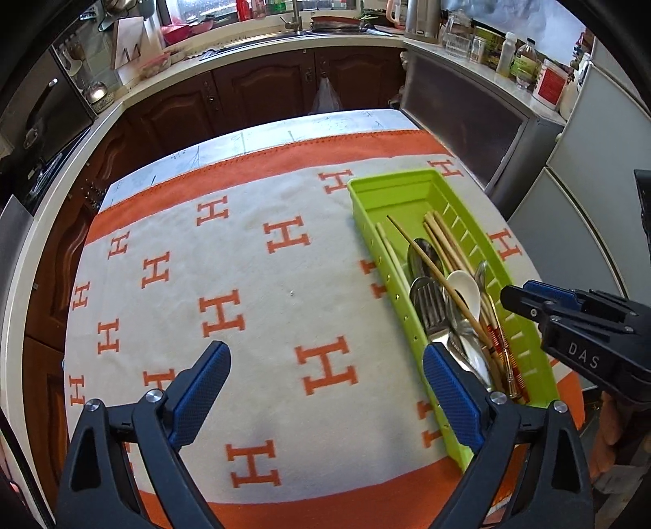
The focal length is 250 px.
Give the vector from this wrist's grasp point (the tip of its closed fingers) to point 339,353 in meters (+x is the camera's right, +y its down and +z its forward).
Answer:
(0.015, 0.033, 0.085)

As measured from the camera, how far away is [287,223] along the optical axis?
0.937 ft

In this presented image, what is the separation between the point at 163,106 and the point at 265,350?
0.942 meters

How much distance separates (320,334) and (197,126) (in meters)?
0.929

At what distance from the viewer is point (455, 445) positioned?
146 mm

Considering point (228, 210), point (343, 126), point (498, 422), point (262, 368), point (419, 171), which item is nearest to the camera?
point (498, 422)

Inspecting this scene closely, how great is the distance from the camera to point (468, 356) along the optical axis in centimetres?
19.3

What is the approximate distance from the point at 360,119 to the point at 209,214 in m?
0.333

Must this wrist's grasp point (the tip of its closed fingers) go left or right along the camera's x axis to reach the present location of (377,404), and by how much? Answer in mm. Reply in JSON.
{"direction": "right", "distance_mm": 46}

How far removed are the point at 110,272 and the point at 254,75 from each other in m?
0.802

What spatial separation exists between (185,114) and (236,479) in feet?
3.357

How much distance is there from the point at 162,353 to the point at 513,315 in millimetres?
359

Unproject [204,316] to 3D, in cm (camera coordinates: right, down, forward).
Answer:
(-12.2, 4.1, 23.5)

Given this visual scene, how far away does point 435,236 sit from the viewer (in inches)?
10.43

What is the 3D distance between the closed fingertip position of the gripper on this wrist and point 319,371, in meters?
0.092

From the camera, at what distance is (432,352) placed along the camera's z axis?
103mm

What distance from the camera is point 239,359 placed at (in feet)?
0.704

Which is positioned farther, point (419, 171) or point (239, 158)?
point (239, 158)

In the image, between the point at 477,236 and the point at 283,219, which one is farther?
the point at 283,219

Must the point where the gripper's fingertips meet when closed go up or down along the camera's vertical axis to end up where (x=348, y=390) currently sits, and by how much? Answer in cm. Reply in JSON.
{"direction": "down", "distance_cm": 6.3}

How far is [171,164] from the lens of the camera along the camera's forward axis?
14.99 inches

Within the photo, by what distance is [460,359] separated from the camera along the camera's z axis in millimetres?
192

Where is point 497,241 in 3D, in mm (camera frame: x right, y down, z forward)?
(224, -46, 265)

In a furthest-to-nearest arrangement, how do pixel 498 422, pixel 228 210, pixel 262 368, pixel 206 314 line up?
pixel 228 210
pixel 206 314
pixel 262 368
pixel 498 422

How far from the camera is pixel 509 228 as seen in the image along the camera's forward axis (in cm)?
27.5

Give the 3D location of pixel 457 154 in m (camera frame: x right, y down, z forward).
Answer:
(0.440, -0.403, 0.671)

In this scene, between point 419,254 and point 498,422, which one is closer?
point 498,422
